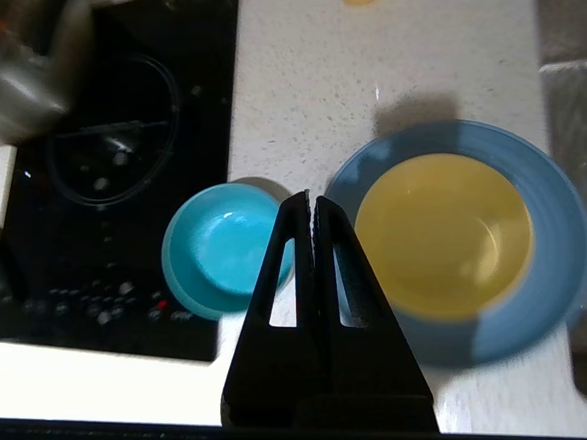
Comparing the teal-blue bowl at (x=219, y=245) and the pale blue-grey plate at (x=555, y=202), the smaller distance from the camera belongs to the pale blue-grey plate.
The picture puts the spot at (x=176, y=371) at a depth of 379 millimetres.
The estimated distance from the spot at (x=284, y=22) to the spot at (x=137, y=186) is 233 millimetres.
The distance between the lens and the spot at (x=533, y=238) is 301 millimetres.
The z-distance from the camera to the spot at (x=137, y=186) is 416 millimetres.
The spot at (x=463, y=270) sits 322 millimetres from the camera.
